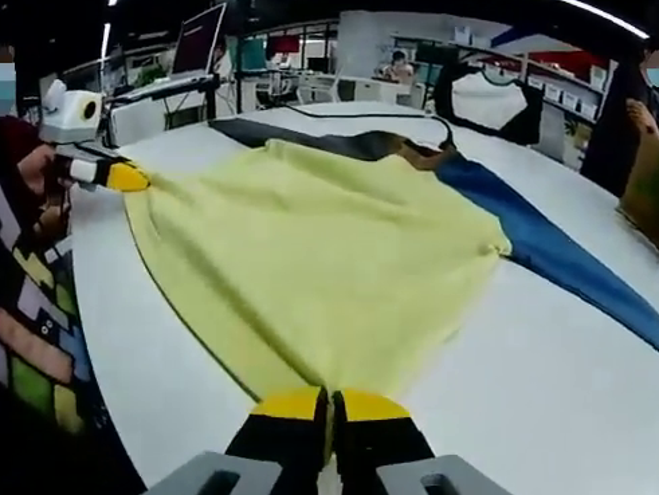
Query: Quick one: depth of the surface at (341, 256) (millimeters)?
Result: 198 millimeters
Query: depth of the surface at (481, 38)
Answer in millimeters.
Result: 3435 millimeters
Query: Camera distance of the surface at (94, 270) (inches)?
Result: 6.9 inches
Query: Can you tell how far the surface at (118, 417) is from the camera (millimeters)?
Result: 92 millimeters
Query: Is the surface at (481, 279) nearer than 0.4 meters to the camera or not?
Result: yes
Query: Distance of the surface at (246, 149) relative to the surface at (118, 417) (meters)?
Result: 0.403 meters
